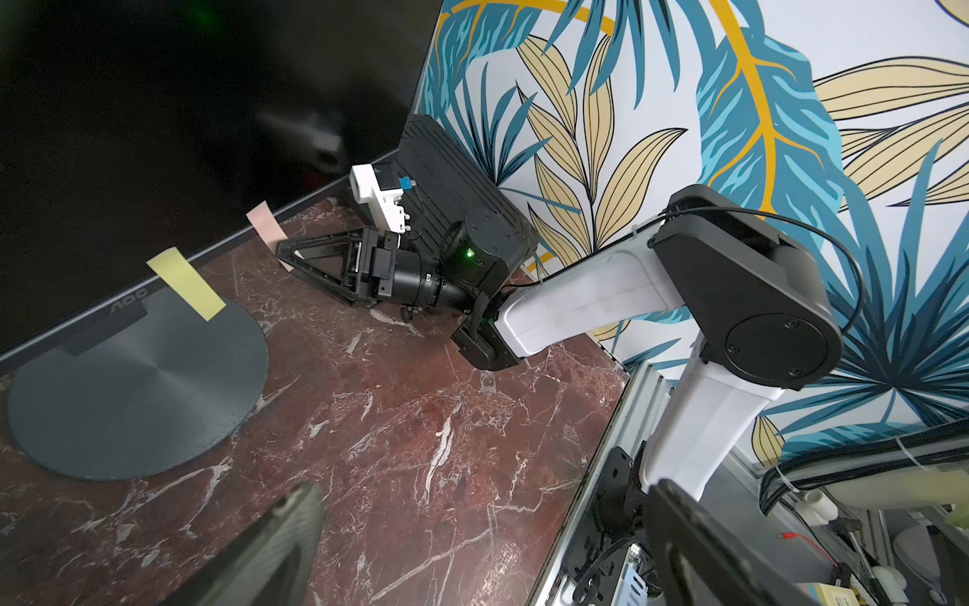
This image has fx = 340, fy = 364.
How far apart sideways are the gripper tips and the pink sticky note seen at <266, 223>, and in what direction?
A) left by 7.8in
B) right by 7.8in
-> A
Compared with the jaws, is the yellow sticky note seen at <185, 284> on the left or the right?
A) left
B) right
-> A
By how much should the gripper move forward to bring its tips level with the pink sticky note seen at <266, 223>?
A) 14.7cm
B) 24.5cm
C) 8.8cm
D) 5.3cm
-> B
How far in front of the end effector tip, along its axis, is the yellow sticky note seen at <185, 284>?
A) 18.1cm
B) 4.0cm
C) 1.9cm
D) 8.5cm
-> A
